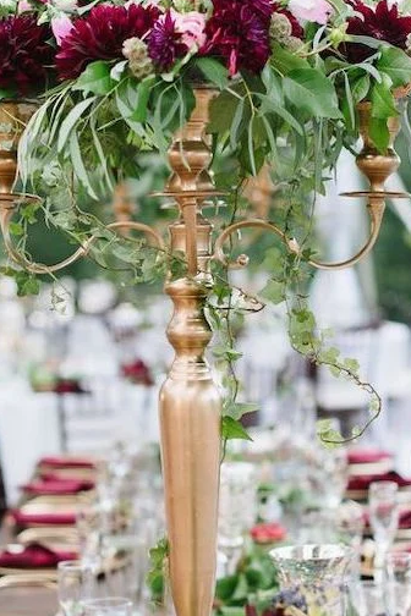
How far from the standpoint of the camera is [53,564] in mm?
3314

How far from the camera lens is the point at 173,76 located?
1.64 metres

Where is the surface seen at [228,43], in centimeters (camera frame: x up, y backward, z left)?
(30, -166, -3)

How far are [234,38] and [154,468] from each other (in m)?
2.63

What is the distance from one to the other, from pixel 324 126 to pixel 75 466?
2989mm

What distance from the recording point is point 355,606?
7.89ft

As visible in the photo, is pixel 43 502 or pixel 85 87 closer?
pixel 85 87

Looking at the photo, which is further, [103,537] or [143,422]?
[143,422]

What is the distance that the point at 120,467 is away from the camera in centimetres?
390

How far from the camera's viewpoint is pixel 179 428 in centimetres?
178

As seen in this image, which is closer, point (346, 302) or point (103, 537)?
point (103, 537)

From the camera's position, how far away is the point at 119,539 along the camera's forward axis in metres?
2.86

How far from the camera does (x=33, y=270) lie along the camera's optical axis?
2027mm

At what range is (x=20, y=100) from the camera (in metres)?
1.89

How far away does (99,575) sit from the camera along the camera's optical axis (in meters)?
3.12

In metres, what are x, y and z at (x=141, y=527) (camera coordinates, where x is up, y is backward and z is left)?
(-0.50, -3.28, 0.15)

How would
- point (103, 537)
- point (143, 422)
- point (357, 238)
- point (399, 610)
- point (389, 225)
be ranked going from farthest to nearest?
point (389, 225) → point (357, 238) → point (143, 422) → point (103, 537) → point (399, 610)

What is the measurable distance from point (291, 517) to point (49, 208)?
1.84 meters

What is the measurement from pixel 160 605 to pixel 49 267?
63 centimetres

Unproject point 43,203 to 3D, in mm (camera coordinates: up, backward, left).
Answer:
(147, -2045, 229)

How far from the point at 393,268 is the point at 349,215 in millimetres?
8182

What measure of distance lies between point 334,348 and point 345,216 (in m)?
8.48

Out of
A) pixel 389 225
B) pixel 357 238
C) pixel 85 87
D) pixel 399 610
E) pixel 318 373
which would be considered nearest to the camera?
pixel 85 87
